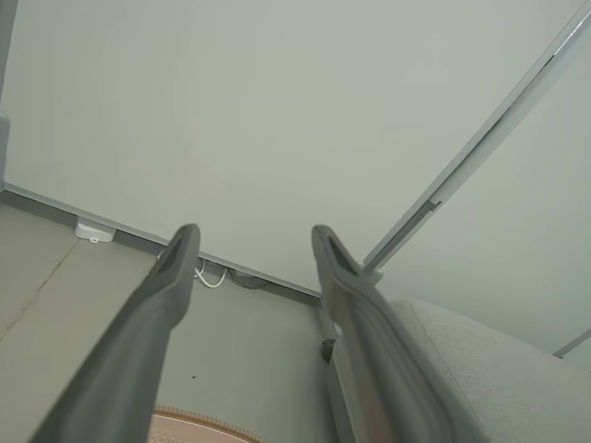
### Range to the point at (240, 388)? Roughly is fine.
26 in.

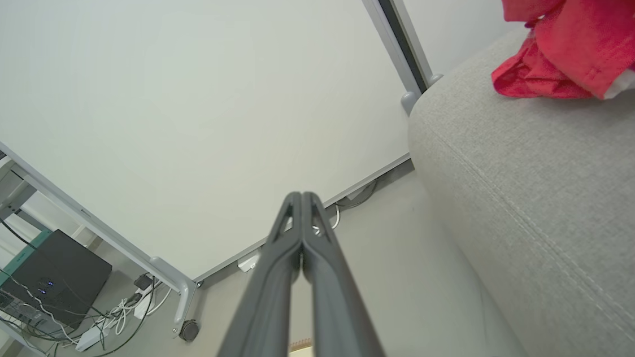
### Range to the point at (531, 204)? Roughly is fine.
9 in.

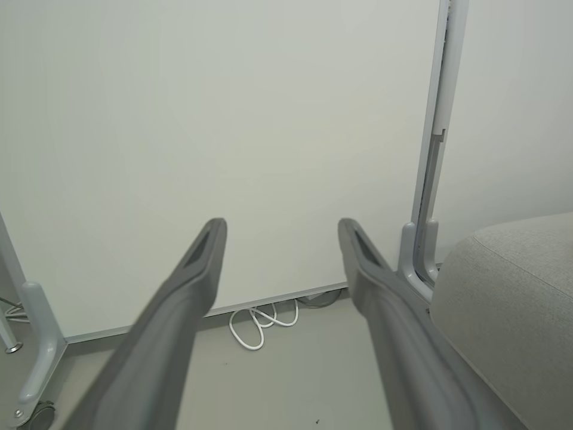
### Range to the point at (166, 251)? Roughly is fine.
27 in.

